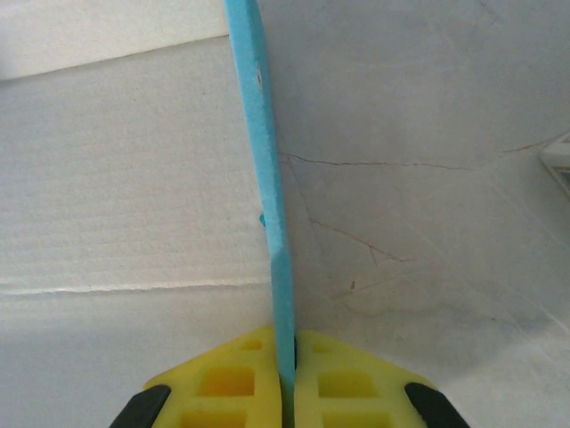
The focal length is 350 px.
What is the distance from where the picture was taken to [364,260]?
0.309ft

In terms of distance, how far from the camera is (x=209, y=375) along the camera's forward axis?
0.230 ft

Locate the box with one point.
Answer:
(268,178)

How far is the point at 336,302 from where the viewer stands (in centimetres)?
9.8

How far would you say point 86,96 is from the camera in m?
0.099

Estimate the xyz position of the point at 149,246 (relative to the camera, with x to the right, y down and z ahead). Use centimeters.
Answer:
(-3.9, 0.9, 10.5)

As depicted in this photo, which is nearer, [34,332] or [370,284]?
[370,284]

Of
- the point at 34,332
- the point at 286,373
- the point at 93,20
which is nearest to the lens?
the point at 286,373

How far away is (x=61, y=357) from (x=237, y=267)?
0.073 meters

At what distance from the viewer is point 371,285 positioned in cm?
9.5

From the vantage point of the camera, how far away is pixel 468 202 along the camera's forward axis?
0.087 m

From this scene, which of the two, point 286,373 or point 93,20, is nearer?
point 286,373

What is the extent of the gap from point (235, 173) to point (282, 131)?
0.017 metres

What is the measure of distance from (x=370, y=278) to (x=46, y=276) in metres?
0.102

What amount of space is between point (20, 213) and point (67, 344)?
0.046 m

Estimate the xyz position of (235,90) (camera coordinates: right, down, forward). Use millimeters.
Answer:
(-12, -33, 92)

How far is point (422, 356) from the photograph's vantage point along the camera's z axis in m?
0.096

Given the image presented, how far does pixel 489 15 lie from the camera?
0.258 feet
